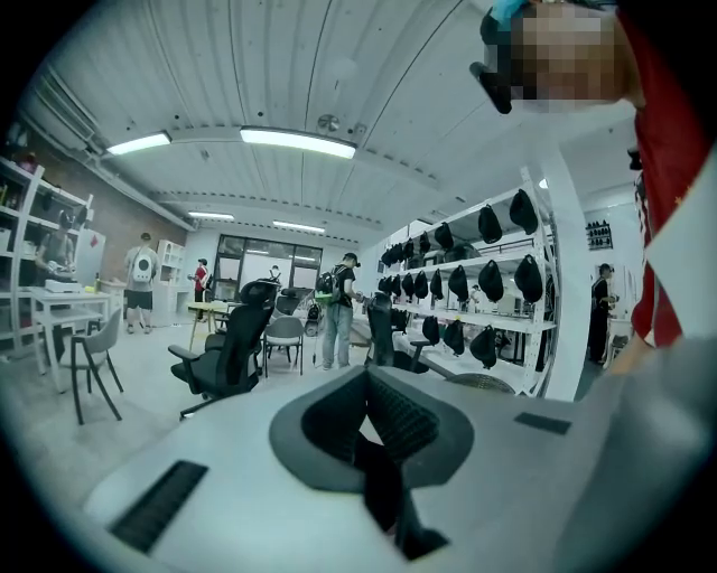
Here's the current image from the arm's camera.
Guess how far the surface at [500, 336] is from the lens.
2.842 m
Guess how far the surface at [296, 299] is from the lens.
3.291 m
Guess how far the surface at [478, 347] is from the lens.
0.904 m
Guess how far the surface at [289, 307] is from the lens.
3.055 m
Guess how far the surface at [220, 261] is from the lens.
3.968 m
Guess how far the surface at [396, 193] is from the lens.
2.697 m
